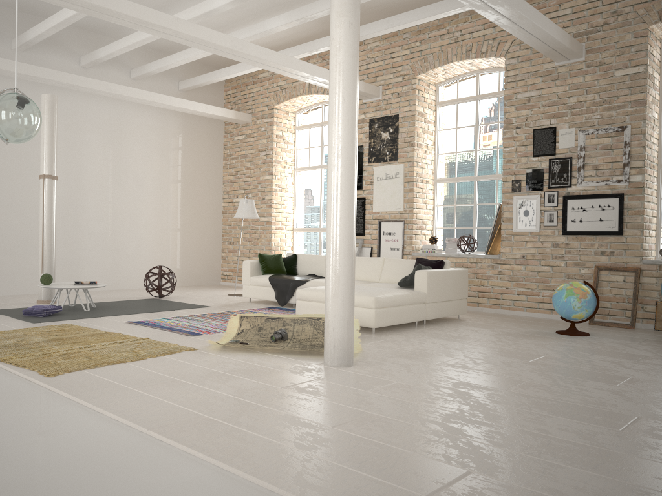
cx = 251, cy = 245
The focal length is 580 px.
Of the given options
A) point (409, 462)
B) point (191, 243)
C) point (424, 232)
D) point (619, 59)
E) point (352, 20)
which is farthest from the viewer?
point (191, 243)

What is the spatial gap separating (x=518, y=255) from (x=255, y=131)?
19.5 ft

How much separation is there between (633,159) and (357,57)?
4.74 metres

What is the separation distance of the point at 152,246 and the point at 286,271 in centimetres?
350

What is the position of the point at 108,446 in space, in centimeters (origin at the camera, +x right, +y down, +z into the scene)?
(-70, 99, 282)

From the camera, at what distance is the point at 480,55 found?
8.63 m

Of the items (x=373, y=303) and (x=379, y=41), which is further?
(x=379, y=41)

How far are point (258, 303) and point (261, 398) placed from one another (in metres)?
5.50

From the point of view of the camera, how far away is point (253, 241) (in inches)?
477

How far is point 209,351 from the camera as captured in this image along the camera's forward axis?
5173mm

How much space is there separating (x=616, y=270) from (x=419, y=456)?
6026mm

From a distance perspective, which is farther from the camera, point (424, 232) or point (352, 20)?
point (424, 232)

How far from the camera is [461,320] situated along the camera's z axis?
24.7 feet

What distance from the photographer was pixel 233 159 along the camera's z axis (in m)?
12.6

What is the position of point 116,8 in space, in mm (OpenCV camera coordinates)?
(-1490, -2600, 6335)

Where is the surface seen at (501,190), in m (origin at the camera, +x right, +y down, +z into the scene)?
(3.94, -0.86, 9.08)

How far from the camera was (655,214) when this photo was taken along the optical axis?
24.6ft

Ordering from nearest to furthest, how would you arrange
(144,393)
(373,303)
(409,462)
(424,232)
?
(409,462) < (144,393) < (373,303) < (424,232)

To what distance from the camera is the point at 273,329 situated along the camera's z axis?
6013 millimetres

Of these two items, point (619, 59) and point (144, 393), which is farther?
point (619, 59)

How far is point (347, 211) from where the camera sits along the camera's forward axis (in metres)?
4.57

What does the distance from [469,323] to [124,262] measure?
6546 mm

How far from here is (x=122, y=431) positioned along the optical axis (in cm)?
304
